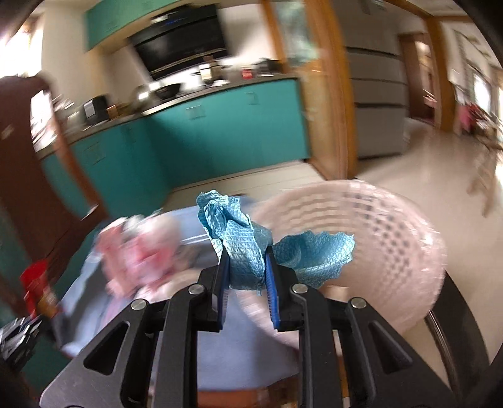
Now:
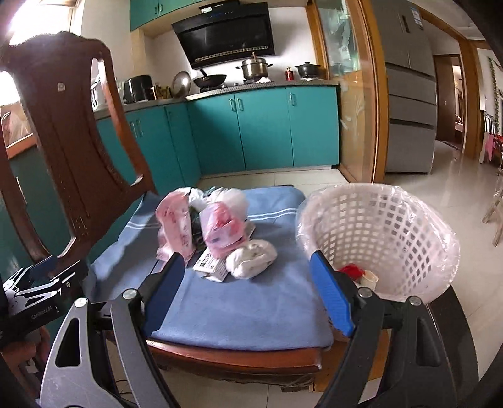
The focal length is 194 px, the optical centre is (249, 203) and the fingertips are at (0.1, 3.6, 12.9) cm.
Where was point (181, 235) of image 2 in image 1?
[122, 269]
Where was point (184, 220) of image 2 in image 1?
[121, 254]
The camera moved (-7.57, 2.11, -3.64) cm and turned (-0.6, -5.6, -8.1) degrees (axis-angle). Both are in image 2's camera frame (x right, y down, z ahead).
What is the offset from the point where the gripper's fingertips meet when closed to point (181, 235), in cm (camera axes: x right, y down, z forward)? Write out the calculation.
Same point in image 1: (122, 269)
Lens distortion: too large to triangulate
Estimated depth: about 31.1 cm
Right of the camera: about -11.4 cm
Down from the camera: about 5.3 cm
From the fingertips = (right, down, depth) - fingertips = (-11.4, 5.3, 31.1) - (0.1, 3.6, 12.9) = (-11.5, 1.7, 18.2) cm
Would closing now pinch that exact spot? no
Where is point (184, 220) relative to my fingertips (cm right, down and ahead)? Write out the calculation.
Same point in image 1: (121, 254)
Lens distortion: too large to triangulate
Estimated depth: about 31.3 cm
Right of the camera: about -10.9 cm
Down from the camera: about 2.8 cm
From the fingertips = (right, down, depth) - fingertips = (-10.9, 2.8, 31.3) - (0.1, 3.6, 12.9) = (-11.0, -0.8, 18.4) cm
Would closing now pinch that exact spot? no
